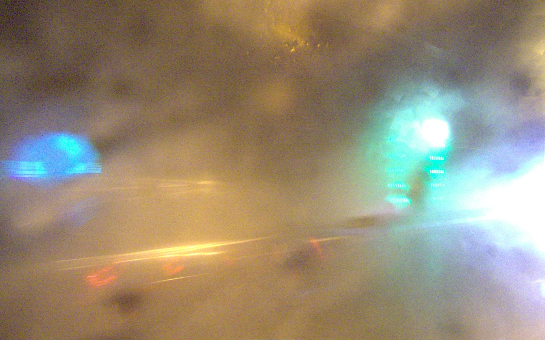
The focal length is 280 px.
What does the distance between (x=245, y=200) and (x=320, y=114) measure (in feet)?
20.2

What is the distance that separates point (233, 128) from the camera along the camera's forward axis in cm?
668

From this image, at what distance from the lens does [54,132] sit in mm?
4994

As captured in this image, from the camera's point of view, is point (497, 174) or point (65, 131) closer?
point (65, 131)

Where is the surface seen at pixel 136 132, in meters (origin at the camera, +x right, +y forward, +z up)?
(-2.77, 5.62, 0.77)

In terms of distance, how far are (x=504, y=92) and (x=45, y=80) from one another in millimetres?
15116

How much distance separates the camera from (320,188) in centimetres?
799

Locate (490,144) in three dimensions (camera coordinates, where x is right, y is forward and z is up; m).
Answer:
(10.17, 13.18, 1.26)

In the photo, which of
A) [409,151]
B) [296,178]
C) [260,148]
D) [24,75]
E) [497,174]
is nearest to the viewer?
[24,75]

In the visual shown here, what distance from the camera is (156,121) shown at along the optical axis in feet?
19.0

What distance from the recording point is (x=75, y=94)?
5092mm

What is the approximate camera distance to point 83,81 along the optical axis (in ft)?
16.8

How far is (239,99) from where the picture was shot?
6622 millimetres

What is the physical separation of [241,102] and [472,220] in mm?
8073

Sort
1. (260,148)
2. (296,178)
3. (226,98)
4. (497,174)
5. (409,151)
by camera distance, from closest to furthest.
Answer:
(226,98) < (260,148) < (296,178) < (409,151) < (497,174)

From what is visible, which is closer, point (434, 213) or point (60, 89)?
point (60, 89)

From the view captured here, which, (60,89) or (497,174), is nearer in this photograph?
(60,89)

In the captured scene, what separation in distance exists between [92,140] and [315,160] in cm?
532

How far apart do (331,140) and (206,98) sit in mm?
3841

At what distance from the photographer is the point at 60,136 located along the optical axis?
16.4ft

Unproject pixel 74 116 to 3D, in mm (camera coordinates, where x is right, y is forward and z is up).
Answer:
(-3659, 5114, 970)

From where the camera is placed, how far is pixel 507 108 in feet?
41.8

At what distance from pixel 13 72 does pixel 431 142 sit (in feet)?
38.6
